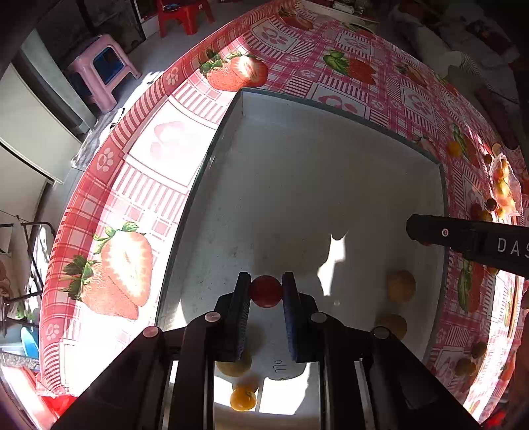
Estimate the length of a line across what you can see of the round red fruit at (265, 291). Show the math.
Actual size ≈ 2.0 cm
Edge pixels: (265, 275), (265, 308)
Size in the image = 308 - 275 = 33 px
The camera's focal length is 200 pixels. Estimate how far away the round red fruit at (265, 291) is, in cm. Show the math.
Distance from the camera = focal length × actual size / size in the image = 200 × 2.0 / 33 = 12.1 cm
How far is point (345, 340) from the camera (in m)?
0.061
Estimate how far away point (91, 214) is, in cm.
11.5
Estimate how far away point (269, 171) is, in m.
0.163
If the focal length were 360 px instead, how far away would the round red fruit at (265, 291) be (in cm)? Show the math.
Distance from the camera = focal length × actual size / size in the image = 360 × 2.0 / 33 = 21.8 cm
